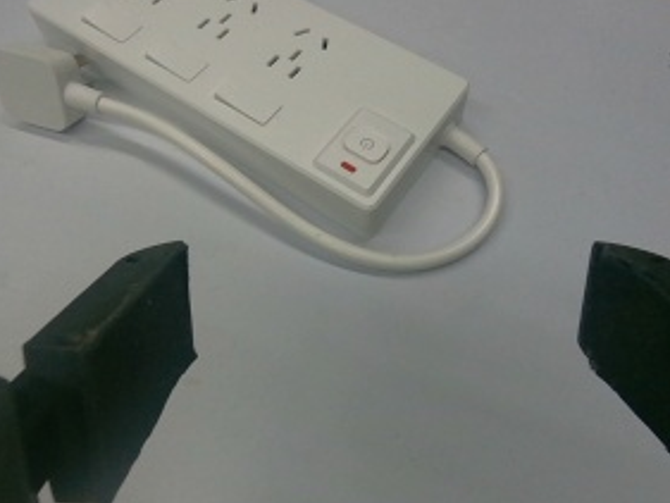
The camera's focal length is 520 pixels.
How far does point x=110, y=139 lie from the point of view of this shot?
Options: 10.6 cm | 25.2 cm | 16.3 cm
25.2 cm

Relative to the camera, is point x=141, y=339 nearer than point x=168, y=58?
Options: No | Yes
Yes

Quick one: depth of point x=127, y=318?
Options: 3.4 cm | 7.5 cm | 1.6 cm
7.5 cm

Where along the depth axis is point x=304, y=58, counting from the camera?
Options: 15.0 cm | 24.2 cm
24.2 cm

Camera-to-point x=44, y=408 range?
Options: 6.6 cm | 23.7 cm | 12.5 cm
6.6 cm

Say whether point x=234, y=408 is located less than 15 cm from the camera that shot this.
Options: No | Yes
No

